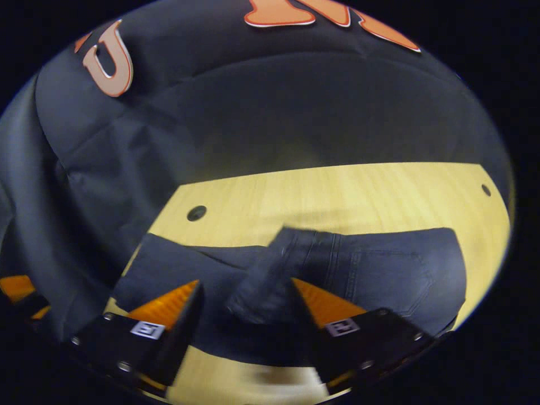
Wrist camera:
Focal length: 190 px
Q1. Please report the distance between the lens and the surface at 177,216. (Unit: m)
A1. Approximately 0.498 metres.

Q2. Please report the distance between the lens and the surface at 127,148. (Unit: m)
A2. Approximately 0.389 metres.

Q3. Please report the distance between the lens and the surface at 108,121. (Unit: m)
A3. Approximately 0.302 metres.

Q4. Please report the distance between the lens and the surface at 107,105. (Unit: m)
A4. Approximately 0.257 metres.

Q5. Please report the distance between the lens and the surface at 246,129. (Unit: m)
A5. Approximately 0.366 metres.

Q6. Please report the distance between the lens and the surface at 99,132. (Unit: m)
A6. Approximately 0.317 metres.

